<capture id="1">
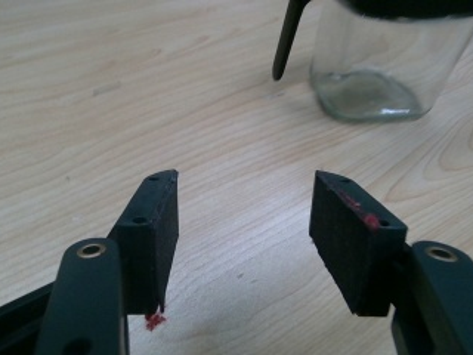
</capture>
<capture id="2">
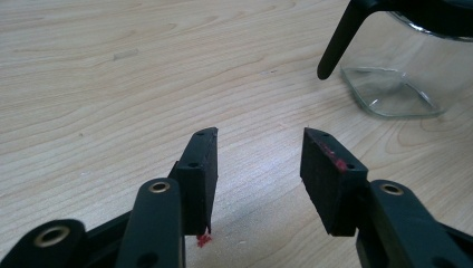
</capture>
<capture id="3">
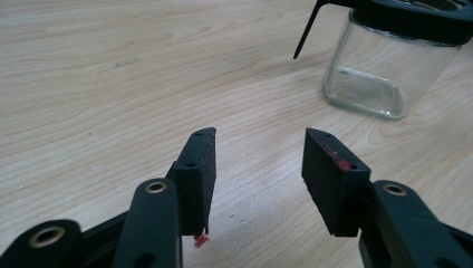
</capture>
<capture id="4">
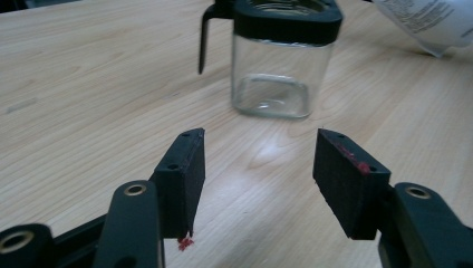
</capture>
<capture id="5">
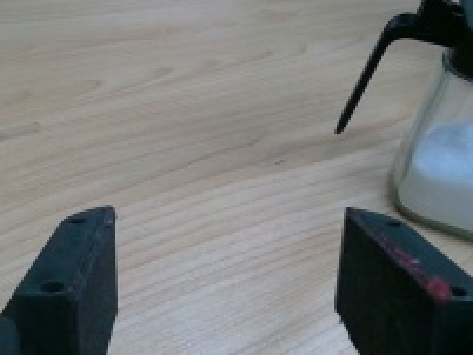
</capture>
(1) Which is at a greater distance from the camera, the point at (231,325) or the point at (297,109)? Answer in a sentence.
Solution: The point at (297,109) lies farther out.
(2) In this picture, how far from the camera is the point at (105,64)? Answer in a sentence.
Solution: The point at (105,64) sits about 32.3cm away.
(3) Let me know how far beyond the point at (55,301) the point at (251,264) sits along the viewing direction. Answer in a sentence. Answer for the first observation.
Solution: The point at (251,264) is farther by 9.3cm.
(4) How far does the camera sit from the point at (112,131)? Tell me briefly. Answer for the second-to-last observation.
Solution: About 18.9cm.
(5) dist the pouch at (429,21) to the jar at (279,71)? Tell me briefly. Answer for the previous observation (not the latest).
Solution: Around 21.7cm, point to point.
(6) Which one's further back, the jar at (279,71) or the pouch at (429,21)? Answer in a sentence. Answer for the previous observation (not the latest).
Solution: The pouch is further.
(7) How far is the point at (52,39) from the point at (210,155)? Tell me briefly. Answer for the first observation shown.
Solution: Around 22.5cm, point to point.
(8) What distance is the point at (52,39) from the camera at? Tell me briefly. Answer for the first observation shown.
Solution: Roughly 29.3cm from the viewpoint.
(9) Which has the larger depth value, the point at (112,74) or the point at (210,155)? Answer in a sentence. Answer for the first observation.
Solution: It's the point at (112,74).
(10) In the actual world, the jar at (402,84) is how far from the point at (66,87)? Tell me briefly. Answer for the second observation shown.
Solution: Roughly 27.7cm.
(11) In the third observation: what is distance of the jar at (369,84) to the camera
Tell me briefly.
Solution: Looks like 18.3cm.
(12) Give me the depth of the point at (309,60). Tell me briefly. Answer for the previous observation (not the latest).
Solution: Close to 16.8cm.
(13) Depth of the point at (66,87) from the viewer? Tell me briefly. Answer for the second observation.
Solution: Roughly 17.9cm from the viewpoint.
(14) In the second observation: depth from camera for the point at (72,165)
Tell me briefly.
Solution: Roughly 13.7cm.
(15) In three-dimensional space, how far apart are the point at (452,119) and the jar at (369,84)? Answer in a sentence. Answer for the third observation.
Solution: It's about 9.4cm.
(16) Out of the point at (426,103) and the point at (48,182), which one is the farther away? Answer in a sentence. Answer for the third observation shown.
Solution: The point at (426,103), it's more distant.
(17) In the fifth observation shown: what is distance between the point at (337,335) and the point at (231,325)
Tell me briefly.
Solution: Straight line: 3.7cm.
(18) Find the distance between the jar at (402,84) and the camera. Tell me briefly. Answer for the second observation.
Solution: Estimated at 21.4cm.
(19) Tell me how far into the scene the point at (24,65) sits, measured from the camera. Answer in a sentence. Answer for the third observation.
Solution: It's about 21.0cm away.
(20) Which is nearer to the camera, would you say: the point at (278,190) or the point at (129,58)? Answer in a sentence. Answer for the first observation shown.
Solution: The point at (278,190) is nearer the lens.
